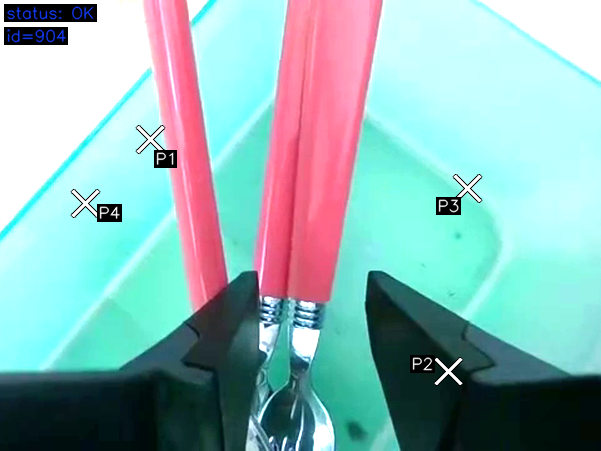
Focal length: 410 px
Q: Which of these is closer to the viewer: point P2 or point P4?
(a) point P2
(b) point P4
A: a
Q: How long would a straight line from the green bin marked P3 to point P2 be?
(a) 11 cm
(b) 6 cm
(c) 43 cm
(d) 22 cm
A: a
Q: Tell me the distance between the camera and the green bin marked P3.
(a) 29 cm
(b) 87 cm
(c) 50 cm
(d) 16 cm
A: d
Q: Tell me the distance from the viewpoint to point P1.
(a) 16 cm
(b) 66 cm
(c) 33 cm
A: a
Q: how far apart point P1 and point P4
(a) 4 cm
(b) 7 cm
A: a
